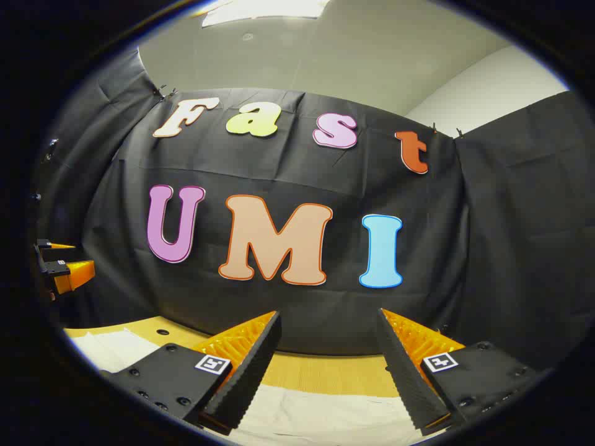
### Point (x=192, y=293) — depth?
590mm.

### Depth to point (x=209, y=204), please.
Estimated at 629mm.

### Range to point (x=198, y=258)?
I'd say 604mm.

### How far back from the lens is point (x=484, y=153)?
Roughly 680mm from the viewpoint.

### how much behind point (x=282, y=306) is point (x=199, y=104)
Approximately 108mm.

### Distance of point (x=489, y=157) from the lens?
Maybe 651mm.

